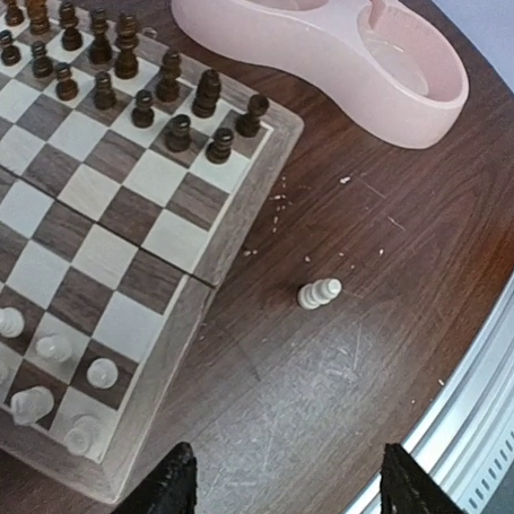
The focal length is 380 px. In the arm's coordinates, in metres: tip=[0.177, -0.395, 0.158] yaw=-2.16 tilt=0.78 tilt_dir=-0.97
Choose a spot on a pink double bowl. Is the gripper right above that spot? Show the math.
Pink double bowl: pixel (347, 37)
Going straight down, the gripper lands at: (210, 413)
Gap right in the picture ≈ 0.079 m
Gap up in the picture ≈ 0.283 m
Picture right, in the arm's axes = (cos(yaw), sin(yaw)) = (cos(-2.16), sin(-2.16)) = (-0.556, -0.831)
Picture up, in the arm's axes = (-sin(yaw), cos(yaw)) = (0.831, -0.556)
Move = gap right × picture right + gap up × picture up = 0.079 × (-0.556, -0.831) + 0.283 × (0.831, -0.556) = (0.191, -0.223) m
Target = tip + move = (0.177, -0.395) + (0.191, -0.223) = (0.368, -0.618) m
Length of the move = √(0.191² + (-0.223)²) = 0.294 m
Lined up (within 0.02 m)? 0.294 ≥ 0.02, so no
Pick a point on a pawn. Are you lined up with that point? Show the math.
Pawn: pixel (144, 114)
Going straight down, the gripper lands at: (210, 413)
Gap right in the picture ≈ -0.061 m
Gap up in the picture ≈ 0.177 m
Picture right, in the arm's axes = (cos(yaw), sin(yaw)) = (cos(-2.16), sin(-2.16)) = (-0.556, -0.831)
Picture up, in the arm's axes = (-sin(yaw), cos(yaw)) = (0.831, -0.556)
Move = gap right × picture right + gap up × picture up = -0.061 × (-0.556, -0.831) + 0.177 × (0.831, -0.556) = (0.181, -0.048) m
Target = tip + move = (0.177, -0.395) + (0.181, -0.048) = (0.358, -0.443) m
Length of the move = √(0.181² + (-0.048)²) = 0.187 m
Lined up (within 0.02 m)? 0.187 ≥ 0.02, so no
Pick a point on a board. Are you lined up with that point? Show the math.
Board: pixel (61, 207)
Going straight down, the gripper lands at: (210, 413)
Gap right in the picture ≈ -0.101 m
Gap up in the picture ≈ 0.113 m
Picture right, in the arm's axes = (cos(yaw), sin(yaw)) = (cos(-2.16), sin(-2.16)) = (-0.556, -0.831)
Picture up, in the arm's axes = (-sin(yaw), cos(yaw)) = (0.831, -0.556)
Move = gap right × picture right + gap up × picture up = -0.101 × (-0.556, -0.831) + 0.113 × (0.831, -0.556) = (0.150, 0.021) m
Target = tip + move = (0.177, -0.395) + (0.150, 0.021) = (0.327, -0.374) m
Length of the move = √(0.150² + 0.021²) = 0.151 m
Lined up (within 0.02 m)? 0.151 ≥ 0.02, so no
